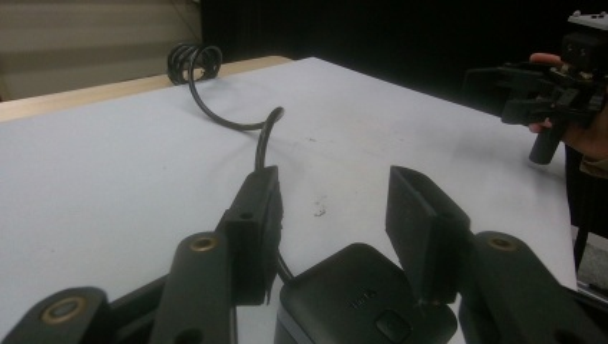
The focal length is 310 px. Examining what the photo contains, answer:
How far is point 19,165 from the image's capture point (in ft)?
0.835

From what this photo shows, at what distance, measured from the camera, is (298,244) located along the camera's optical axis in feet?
0.758

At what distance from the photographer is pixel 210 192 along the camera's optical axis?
26.4 centimetres

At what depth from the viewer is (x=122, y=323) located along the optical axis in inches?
2.48

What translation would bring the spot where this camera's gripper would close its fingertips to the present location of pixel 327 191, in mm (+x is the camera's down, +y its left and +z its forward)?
(12, -13, 178)

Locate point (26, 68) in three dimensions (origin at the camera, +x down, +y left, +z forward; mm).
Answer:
(-406, 1083, 1210)

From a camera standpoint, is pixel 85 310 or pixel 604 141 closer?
pixel 85 310

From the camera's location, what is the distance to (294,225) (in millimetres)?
246

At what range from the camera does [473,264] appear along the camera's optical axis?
6.8 centimetres

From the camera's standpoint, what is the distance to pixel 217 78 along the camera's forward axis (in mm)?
495

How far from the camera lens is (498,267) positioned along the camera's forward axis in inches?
2.42

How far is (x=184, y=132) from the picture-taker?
33.9 centimetres

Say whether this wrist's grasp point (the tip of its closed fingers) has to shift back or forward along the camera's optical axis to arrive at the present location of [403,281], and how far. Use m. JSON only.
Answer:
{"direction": "forward", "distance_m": 0.028}

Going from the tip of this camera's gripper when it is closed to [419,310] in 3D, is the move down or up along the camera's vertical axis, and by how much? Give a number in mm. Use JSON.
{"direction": "down", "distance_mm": 51}

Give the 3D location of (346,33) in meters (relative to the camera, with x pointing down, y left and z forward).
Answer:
(-0.444, -0.141, 0.997)

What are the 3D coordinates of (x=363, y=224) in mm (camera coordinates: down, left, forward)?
(44, -51, 260)

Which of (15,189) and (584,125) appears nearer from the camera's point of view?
(15,189)

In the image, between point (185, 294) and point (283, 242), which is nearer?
point (185, 294)

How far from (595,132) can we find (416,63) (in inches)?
22.44

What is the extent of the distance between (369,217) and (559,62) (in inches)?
12.04

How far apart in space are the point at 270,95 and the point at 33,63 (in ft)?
4.276

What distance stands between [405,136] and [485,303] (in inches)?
14.79

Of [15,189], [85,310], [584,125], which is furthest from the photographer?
[584,125]

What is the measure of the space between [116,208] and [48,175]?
74mm

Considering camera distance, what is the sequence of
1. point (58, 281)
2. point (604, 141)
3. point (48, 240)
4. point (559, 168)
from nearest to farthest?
point (58, 281) < point (48, 240) < point (604, 141) < point (559, 168)

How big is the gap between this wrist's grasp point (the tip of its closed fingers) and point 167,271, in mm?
139

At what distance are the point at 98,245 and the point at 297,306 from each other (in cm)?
15.4
